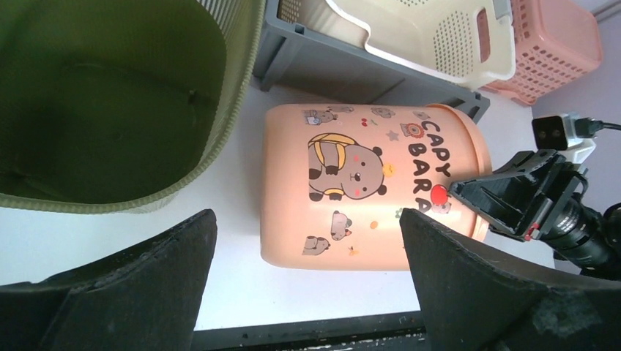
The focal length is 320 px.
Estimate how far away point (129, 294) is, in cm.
7.8
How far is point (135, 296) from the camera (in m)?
0.080
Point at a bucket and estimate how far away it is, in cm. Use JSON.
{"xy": [365, 161], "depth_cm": 32.8}
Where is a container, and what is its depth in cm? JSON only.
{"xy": [559, 54], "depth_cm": 66.6}
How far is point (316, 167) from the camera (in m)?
0.320
